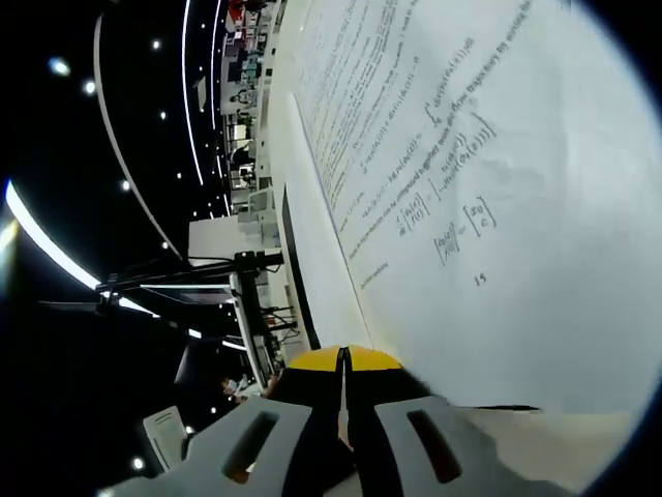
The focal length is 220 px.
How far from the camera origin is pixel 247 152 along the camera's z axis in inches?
155.37

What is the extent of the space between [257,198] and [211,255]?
1886 mm

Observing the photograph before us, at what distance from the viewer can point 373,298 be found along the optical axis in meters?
0.106

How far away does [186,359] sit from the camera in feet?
4.033

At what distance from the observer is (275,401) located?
61 mm

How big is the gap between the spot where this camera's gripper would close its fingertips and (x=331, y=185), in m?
0.109

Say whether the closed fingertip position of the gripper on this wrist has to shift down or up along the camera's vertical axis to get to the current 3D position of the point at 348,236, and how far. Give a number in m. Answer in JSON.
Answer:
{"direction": "up", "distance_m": 0.072}

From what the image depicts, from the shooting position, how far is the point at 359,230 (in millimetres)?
111

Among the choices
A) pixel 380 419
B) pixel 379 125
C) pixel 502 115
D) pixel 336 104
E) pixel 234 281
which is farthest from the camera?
pixel 234 281

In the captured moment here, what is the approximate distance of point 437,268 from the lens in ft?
0.205

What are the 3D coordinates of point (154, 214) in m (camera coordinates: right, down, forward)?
(-3.136, -0.652, 2.662)

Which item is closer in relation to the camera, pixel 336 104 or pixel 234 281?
pixel 336 104

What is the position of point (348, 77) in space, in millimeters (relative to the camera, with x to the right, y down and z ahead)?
(4, -98, 92)

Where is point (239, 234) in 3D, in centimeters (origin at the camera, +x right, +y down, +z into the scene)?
(-205.6, -38.6, 412.8)

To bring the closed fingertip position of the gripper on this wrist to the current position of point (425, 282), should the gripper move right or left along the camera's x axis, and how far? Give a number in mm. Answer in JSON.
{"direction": "right", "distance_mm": 25}

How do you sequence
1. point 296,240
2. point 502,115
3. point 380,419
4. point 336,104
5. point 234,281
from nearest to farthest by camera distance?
point 502,115 < point 380,419 < point 336,104 < point 296,240 < point 234,281

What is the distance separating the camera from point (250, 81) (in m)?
3.701

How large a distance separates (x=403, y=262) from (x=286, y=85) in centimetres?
47.0

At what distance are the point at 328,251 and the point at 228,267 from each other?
1.463 feet

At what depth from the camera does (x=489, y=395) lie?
4.1 cm

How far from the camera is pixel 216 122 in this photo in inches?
175.02

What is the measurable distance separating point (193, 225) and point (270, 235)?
190.1 centimetres

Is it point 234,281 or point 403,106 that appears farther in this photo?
point 234,281

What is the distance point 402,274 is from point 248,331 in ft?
1.429

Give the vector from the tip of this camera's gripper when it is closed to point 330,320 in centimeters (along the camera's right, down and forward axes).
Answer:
(-1.3, 0.1, 7.3)

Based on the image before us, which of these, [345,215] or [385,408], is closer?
[385,408]

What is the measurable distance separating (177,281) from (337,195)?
48.2cm
